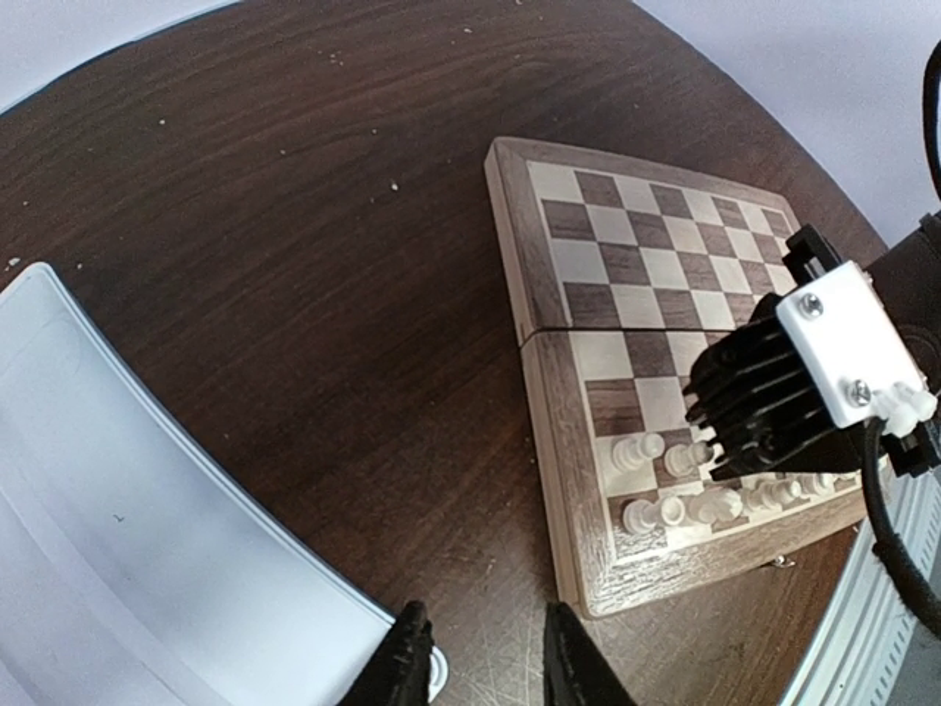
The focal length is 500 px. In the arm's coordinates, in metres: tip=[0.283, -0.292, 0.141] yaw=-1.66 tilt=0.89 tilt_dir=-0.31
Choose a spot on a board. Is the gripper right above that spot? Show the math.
Board: at (638, 261)
Going straight down, the gripper lands at: (414, 601)
Error right in the picture ≈ 0.122 m
Error up in the picture ≈ 0.192 m
Picture right, in the arm's axes = (cos(yaw), sin(yaw)) = (cos(-1.66), sin(-1.66)) = (-0.089, -0.996)
Picture up, in the arm's axes = (-sin(yaw), cos(yaw)) = (0.996, -0.089)
Move = error right × picture right + error up × picture up = 0.122 × (-0.089, -0.996) + 0.192 × (0.996, -0.089) = (0.180, -0.139) m
Goal = tip + move = (0.283, -0.292) + (0.180, -0.139) = (0.463, -0.431) m
Distance to move = √(0.180² + (-0.139)²) = 0.227 m
Lined up (within 0.02 m)? 0.227 ≥ 0.02, so no
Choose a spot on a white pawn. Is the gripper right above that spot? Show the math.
White pawn: at (644, 515)
Going straight down, the gripper lands at: (414, 601)
Error right in the picture ≈ 0.107 m
Error up in the picture ≈ 0.040 m
Picture right, in the arm's axes = (cos(yaw), sin(yaw)) = (cos(-1.66), sin(-1.66)) = (-0.089, -0.996)
Picture up, in the arm's axes = (-sin(yaw), cos(yaw)) = (0.996, -0.089)
Move = error right × picture right + error up × picture up = 0.107 × (-0.089, -0.996) + 0.040 × (0.996, -0.089) = (0.030, -0.110) m
Goal = tip + move = (0.283, -0.292) + (0.030, -0.110) = (0.313, -0.402) m
Distance to move = √(0.030² + (-0.110)²) = 0.114 m
Lined up (within 0.02 m)? 0.114 ≥ 0.02, so no
